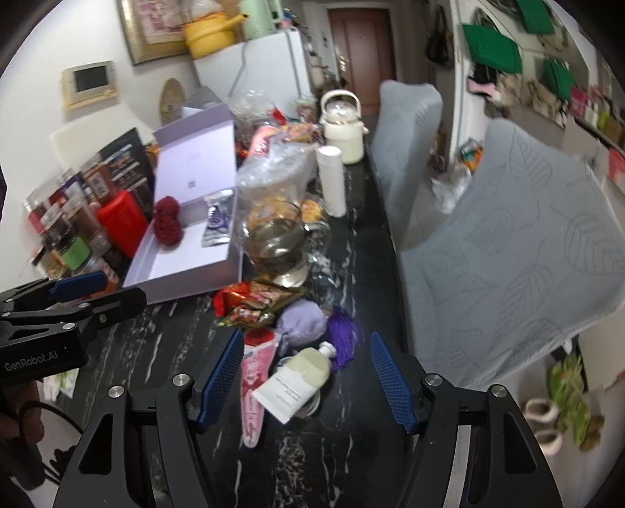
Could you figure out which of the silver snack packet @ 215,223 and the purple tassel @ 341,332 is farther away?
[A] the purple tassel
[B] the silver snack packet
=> B
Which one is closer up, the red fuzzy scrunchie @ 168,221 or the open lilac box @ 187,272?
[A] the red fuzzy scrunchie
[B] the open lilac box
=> B
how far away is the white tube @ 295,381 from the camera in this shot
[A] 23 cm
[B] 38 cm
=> A
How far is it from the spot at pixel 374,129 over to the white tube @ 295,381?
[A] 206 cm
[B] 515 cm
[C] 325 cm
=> C
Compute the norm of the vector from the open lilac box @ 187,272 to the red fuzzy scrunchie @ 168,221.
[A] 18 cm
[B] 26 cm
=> A
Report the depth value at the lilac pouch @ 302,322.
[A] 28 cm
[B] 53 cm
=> A
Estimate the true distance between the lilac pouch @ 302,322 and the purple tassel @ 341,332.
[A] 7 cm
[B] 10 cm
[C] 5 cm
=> C
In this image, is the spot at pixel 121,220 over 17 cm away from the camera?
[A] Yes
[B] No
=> A
